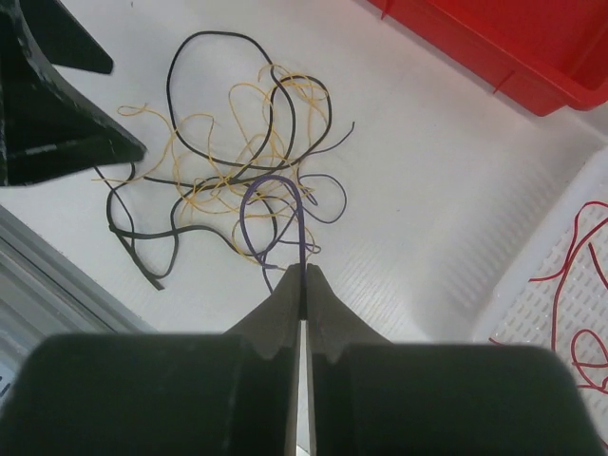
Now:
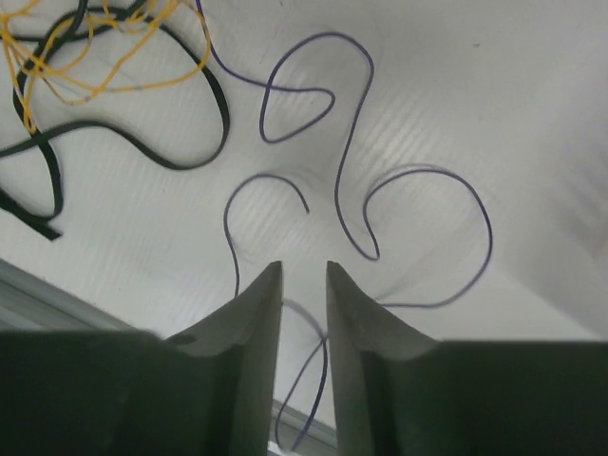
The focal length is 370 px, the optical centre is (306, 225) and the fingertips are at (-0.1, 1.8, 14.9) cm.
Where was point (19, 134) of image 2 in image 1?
[166, 229]
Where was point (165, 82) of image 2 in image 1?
[249, 215]
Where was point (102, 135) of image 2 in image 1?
[206, 234]
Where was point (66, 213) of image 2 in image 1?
[171, 276]
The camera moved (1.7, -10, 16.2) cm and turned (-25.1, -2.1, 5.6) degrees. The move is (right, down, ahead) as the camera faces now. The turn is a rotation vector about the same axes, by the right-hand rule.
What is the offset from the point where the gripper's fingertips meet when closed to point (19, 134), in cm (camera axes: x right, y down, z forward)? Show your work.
In image 1: (166, 229)
Lens distortion: small
Corrected for the turn = (166, 229) rotated by (25.1, 2.1, -5.6) degrees = (163, 73)
Disparity in x = 163 - 19 = 144 px
Pixels from centre = 163 - 306 = -143 px
Depth = (focal length * move right - pixels from centre * move ahead) / disparity = (370 * 1.7 - (-143) * 16.2) / 144 = (629 - (-2316.6)) / 144 = 2945.6 / 144 = 20.5 cm
Right of the camera ~ -16.1 cm
Down from the camera ~ -5.0 cm
Offset = (right, down, depth) - fingertips = (-16.1, -5.0, 20.5) - (-0.1, 1.8, 14.9) = (-16.0, -6.8, 5.6) cm
Between the fingers? no
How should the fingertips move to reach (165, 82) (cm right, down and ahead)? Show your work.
In image 1: (249, 215)
Lens distortion: small
Corrected for the turn = (249, 215) rotated by (25.1, 2.1, -5.6) degrees = (248, 46)
Disparity in x = 248 - 165 = 83 px
Pixels from centre = 248 - 306 = -58 px
Depth = (focal length * move right - pixels from centre * move ahead) / disparity = (370 * 1.7 - (-58) * 16.2) / 83 = (629 - (-939.6)) / 83 = 1568.6 / 83 = 18.9 cm
Right of the camera = (x - centre x) * depth / focal length = (165 - 306) * 18.9 / 370 = -7.2 cm
Down from the camera = (y - centre y) * depth / focal length = (82 - 225) * 18.9 / 370 = -7.3 cm
Offset = (right, down, depth) - fingertips = (-7.2, -7.3, 18.9) - (-0.1, 1.8, 14.9) = (-7.1, -9.1, 4.0) cm
Between the fingers? no
